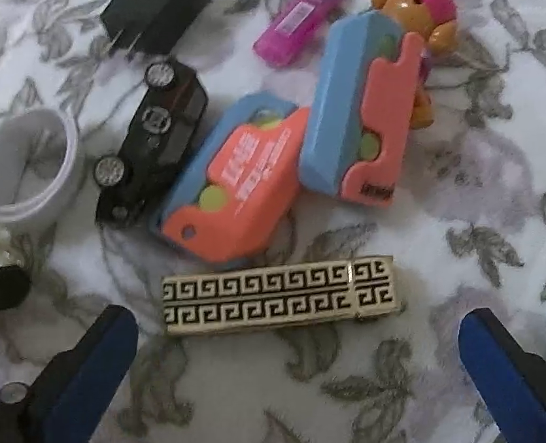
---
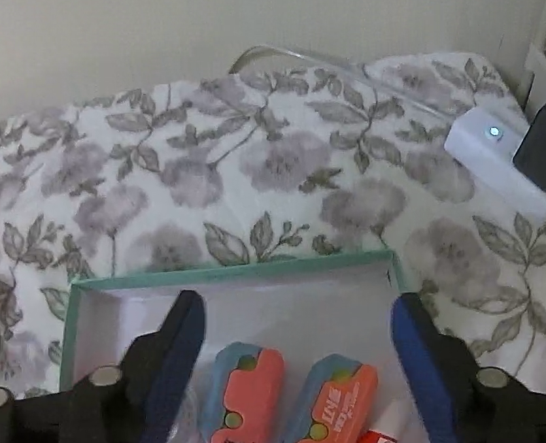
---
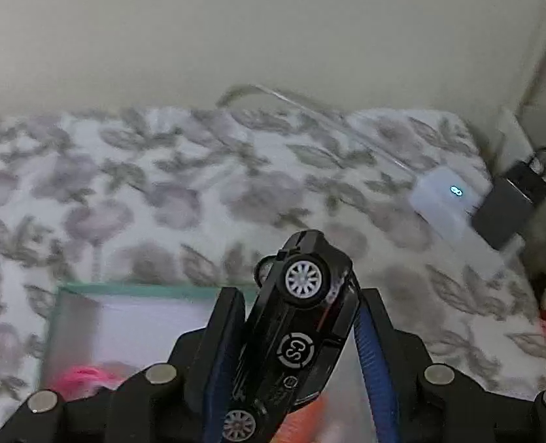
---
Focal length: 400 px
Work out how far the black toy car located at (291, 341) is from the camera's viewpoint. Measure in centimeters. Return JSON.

{"answer_cm": 10.3}

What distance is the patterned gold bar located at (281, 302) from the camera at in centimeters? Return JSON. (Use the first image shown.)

{"answer_cm": 13.0}

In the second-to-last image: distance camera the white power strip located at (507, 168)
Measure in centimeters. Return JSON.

{"answer_cm": 28.4}

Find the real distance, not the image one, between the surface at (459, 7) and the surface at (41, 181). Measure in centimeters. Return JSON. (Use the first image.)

{"answer_cm": 24.6}

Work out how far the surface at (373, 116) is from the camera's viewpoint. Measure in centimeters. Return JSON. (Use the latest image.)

{"answer_cm": 44.9}

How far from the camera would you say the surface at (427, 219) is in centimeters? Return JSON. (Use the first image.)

{"answer_cm": 15.3}

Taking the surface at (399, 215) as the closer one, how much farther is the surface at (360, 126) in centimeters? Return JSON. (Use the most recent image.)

{"answer_cm": 6.8}

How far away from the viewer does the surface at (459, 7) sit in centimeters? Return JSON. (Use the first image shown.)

{"answer_cm": 19.5}

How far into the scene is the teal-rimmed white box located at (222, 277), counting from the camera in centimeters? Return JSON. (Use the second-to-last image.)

{"answer_cm": 27.1}

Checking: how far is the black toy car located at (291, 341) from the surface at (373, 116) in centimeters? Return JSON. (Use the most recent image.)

{"answer_cm": 39.5}

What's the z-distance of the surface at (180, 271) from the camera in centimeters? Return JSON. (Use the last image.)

{"answer_cm": 33.1}

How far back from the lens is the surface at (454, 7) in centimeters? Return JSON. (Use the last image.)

{"answer_cm": 37.6}

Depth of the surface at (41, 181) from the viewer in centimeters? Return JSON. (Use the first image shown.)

{"answer_cm": 16.8}

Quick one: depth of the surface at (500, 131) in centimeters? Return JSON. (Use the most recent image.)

{"answer_cm": 49.5}

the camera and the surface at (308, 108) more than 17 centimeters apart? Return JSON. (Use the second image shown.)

{"answer": true}

